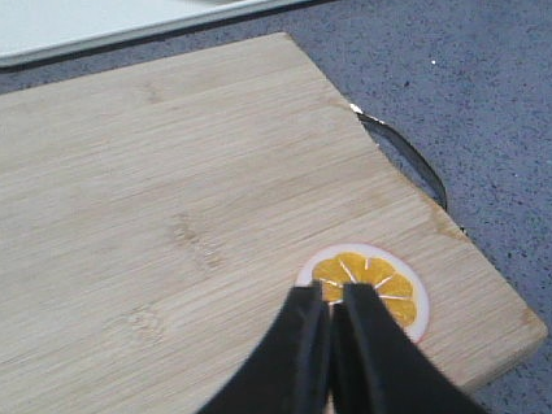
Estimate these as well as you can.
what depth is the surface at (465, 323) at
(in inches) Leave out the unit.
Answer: 10.6
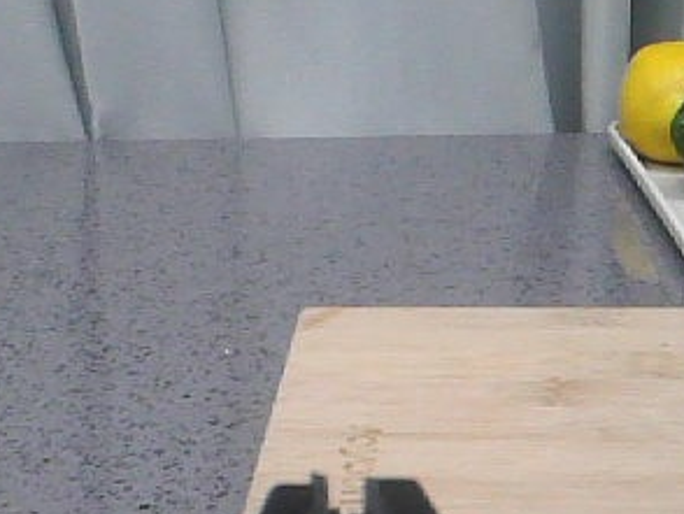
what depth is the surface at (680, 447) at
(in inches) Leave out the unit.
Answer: 11.5
